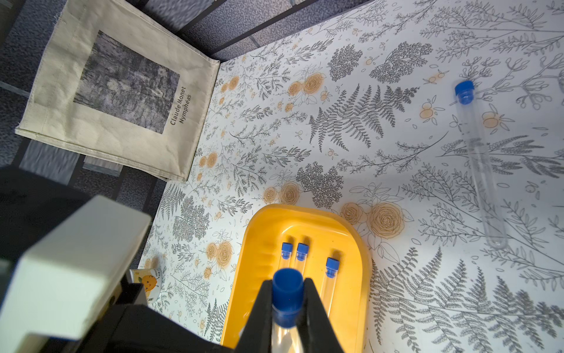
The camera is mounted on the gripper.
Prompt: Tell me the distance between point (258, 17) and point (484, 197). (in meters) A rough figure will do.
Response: 0.52 meters

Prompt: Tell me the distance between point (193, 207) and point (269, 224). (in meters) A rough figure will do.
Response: 0.29 meters

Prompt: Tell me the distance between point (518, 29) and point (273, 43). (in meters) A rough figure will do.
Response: 0.41 meters

